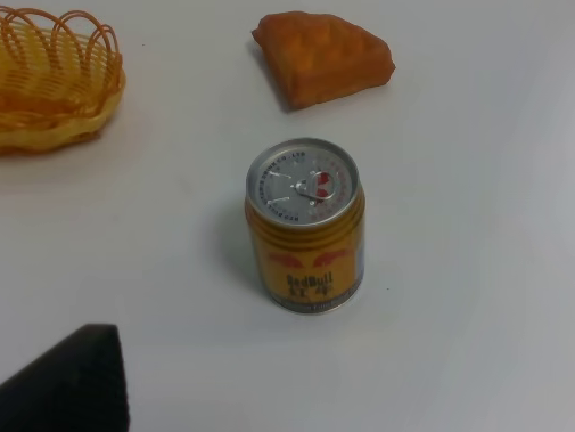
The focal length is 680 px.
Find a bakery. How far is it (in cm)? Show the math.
Location: (323, 56)
Endpoints: (267, 67), (375, 35)
Size in the image = √((375 - 267)² + (67 - 35)²) = 113 px
Actual size ≈ 8.5 cm
Distance from the camera = focal length · actual size / size in the image = 680 · 8.5 / 113 = 51.2 cm
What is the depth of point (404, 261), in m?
0.433
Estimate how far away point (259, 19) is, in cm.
57.7
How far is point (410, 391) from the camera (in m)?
0.381
